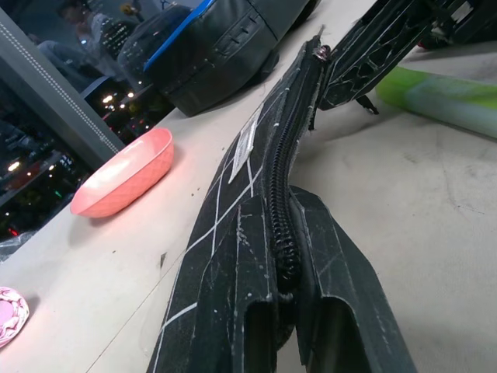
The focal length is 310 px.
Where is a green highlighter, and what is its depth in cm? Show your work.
Location: (442, 97)
Opposite edges: (434, 119), (448, 76)
Size in the image = √((448 - 434)² + (119 - 76)²) = 45 px
Actual size ≈ 2.6 cm
Distance from the camera = focal length × actual size / size in the image = 310 × 2.6 / 45 = 17.9 cm
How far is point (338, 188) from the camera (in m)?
0.173
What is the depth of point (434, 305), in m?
0.100
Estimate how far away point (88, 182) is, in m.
0.417
